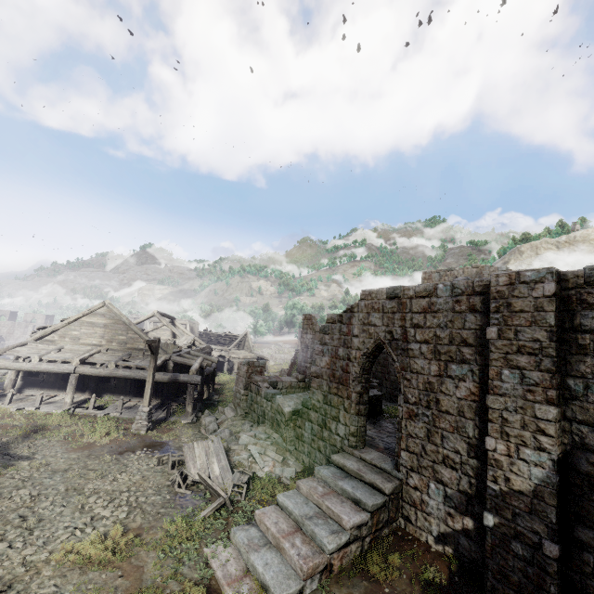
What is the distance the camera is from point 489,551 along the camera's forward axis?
6.78 metres

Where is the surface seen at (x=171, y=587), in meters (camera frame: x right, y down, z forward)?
(-2.78, 6.41, 6.56)

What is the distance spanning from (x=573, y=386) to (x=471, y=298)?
2882 mm

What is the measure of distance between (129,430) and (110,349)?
22.3ft

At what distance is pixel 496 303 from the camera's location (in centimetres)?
746

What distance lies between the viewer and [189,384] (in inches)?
710

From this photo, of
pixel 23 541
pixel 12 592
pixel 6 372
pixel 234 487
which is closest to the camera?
pixel 12 592

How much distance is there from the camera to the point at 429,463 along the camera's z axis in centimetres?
852

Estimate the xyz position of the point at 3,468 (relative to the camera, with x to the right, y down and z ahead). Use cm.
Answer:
(-1042, 607, 1053)

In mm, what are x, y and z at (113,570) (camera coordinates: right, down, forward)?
(-4168, 6216, 6754)

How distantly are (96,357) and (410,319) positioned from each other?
18388 millimetres

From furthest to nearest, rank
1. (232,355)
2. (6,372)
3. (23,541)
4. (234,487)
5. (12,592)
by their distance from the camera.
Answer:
(232,355)
(6,372)
(234,487)
(23,541)
(12,592)

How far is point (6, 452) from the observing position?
1158 centimetres

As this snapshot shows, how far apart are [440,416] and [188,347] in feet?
72.8

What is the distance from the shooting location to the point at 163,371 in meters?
19.9

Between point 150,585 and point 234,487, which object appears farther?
point 234,487

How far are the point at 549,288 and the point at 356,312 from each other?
6.06 meters

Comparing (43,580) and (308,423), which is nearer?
(43,580)

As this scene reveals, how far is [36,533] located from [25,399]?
1296 cm

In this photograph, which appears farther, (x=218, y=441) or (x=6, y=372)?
(x=6, y=372)

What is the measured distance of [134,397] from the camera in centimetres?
1939

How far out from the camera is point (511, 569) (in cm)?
641

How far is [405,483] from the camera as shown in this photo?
8992mm
